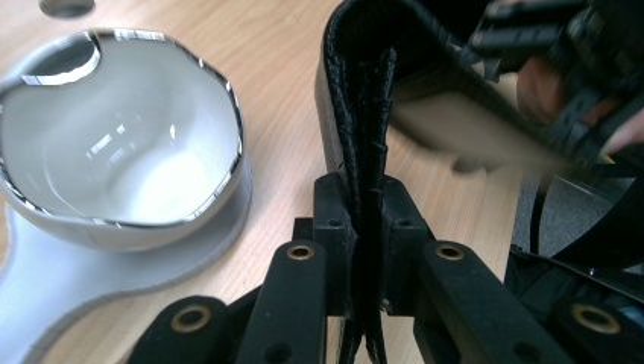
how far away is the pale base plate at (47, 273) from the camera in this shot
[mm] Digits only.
212
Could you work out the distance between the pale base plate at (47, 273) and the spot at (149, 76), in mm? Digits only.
144
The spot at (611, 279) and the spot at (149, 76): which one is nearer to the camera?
spot at (149, 76)
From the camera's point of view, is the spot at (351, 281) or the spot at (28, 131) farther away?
spot at (28, 131)
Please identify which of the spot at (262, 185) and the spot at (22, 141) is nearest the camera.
spot at (22, 141)
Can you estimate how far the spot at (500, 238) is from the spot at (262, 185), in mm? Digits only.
222
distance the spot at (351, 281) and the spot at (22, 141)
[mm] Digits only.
179
